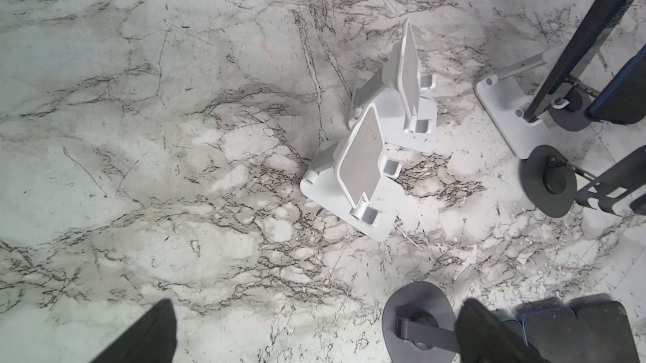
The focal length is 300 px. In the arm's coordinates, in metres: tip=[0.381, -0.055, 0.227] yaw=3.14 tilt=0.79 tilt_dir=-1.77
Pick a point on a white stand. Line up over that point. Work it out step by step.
White stand: pixel (397, 84)
Spot straight below the gripper: (269, 271)
Offset right in the image ≈ 0.094 m
Offset up in the image ≈ 0.141 m
Image right, in the arm's axes = (cos(yaw), sin(yaw)) = (cos(3.14), sin(3.14)) = (-1.000, 0.002)
Image up, in the arm's axes = (-sin(yaw), cos(yaw)) = (-0.002, -1.000)
Move = offset right × image right + offset up × image up = 0.094 × (-1.000, 0.002) + 0.141 × (-0.002, -1.000) = (-0.094, -0.141) m
Target = tip + move = (0.381, -0.055) + (-0.094, -0.141) = (0.287, -0.196) m
Length of the move = √((-0.094)² + (-0.141)²) = 0.169 m
Lined up to begin with (within 0.02 m)? 0.169 ≥ 0.02, so no
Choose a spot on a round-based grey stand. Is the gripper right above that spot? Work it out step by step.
Round-based grey stand: pixel (406, 305)
Spot straight below the gripper: (269, 271)
Offset right in the image ≈ 0.144 m
Offset up in the image ≈ -0.034 m
Image right, in the arm's axes = (cos(yaw), sin(yaw)) = (cos(3.14), sin(3.14)) = (-1.000, 0.002)
Image up, in the arm's axes = (-sin(yaw), cos(yaw)) = (-0.002, -1.000)
Move = offset right × image right + offset up × image up = 0.144 × (-1.000, 0.002) + (-0.034) × (-0.002, -1.000) = (-0.144, 0.034) m
Target = tip + move = (0.381, -0.055) + (-0.144, 0.034) = (0.237, -0.021) m
Length of the move = √((-0.144)² + 0.034²) = 0.148 m
Lined up (within 0.02 m)? 0.148 ≥ 0.02, so no
